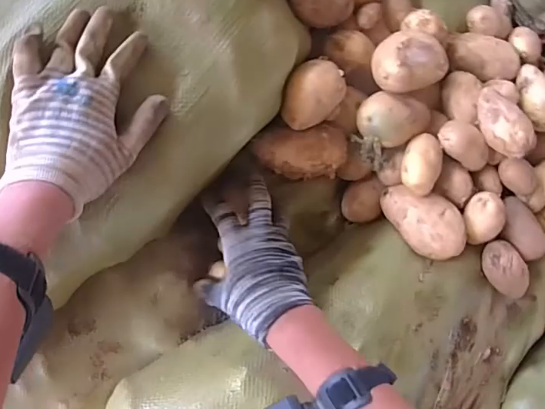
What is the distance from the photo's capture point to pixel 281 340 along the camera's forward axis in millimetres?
395

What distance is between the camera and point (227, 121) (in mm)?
415

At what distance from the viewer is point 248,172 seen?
498 mm

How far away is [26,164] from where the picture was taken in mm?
313

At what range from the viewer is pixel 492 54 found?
21.93 inches

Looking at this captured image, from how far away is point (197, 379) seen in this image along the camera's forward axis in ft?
1.431

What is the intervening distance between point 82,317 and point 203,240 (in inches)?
6.23

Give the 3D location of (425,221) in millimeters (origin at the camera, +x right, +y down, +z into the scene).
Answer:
(169, 15, 502)

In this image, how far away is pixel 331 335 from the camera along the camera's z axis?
1.288 feet

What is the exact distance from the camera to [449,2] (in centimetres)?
58.8

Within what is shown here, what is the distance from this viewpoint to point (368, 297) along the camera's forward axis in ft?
1.623

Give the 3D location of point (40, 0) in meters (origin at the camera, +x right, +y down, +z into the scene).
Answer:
(-0.192, -0.185, 0.348)

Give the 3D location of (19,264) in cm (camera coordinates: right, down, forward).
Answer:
(-14.6, 3.3, 24.4)
